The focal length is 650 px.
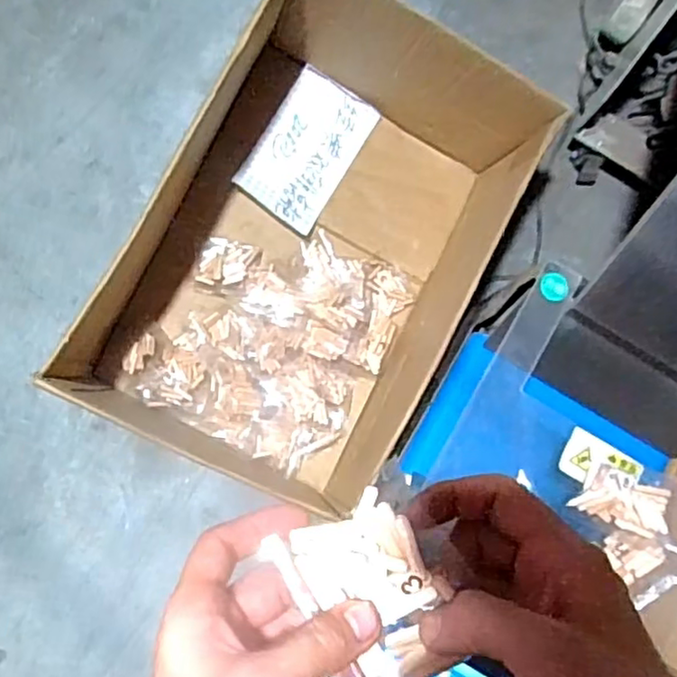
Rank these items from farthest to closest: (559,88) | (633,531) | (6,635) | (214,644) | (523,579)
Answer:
(559,88), (6,635), (633,531), (523,579), (214,644)

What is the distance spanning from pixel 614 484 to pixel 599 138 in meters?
0.610

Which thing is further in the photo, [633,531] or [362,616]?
[633,531]

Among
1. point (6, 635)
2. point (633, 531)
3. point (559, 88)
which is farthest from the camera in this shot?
point (559, 88)

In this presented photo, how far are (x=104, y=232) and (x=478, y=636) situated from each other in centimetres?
83.6

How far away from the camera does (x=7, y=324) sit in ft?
2.918

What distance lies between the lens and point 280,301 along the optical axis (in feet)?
2.927

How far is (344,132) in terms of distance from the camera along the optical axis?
946mm

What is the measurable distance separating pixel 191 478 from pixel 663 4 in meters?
0.914

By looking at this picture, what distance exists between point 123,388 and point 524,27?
0.817 m

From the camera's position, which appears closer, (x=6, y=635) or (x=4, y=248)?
(x=6, y=635)

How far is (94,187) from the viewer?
945mm

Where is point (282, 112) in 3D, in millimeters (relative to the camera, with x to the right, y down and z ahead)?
(-80, -313, 927)

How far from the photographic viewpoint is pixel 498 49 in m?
1.057

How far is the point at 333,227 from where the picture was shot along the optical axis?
93.5cm

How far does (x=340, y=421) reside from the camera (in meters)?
0.897

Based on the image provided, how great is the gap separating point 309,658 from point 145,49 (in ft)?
3.142

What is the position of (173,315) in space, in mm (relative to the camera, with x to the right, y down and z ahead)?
(-227, -31, 883)

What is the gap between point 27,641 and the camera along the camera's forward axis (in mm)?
824

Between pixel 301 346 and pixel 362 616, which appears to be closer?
pixel 362 616

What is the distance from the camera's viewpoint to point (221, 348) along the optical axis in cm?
86.9

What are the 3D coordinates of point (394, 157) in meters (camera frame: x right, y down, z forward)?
(0.077, -0.256, 0.957)

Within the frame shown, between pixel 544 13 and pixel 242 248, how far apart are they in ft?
1.991
